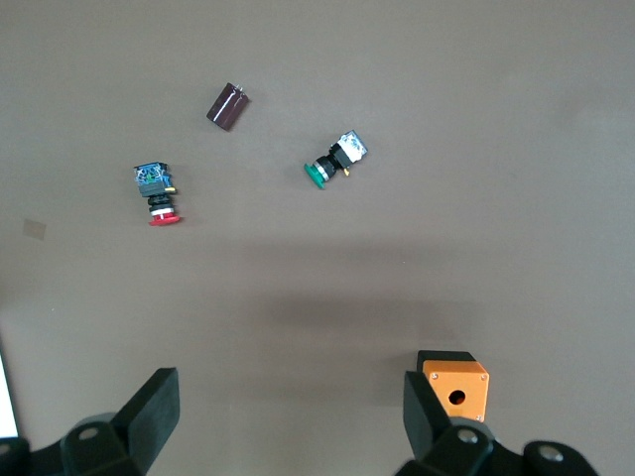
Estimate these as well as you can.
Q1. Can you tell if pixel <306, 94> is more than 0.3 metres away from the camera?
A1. yes

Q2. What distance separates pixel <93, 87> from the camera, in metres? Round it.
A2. approx. 0.49 metres

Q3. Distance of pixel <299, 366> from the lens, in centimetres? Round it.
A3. approx. 56 centimetres

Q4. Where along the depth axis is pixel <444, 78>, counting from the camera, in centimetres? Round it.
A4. approx. 49 centimetres

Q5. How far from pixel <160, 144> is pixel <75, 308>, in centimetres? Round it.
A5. approx. 27 centimetres

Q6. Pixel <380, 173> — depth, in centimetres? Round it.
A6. approx. 51 centimetres

